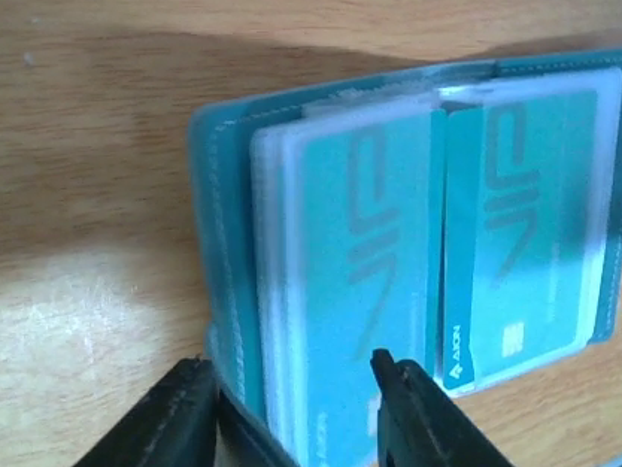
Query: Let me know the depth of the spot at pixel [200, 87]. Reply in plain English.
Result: Measured from the camera, the spot at pixel [200, 87] is 12.7 cm away.
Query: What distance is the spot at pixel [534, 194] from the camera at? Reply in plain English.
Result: The spot at pixel [534, 194] is at a depth of 16.9 cm.
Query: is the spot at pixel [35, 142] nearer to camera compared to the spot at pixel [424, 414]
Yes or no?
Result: No.
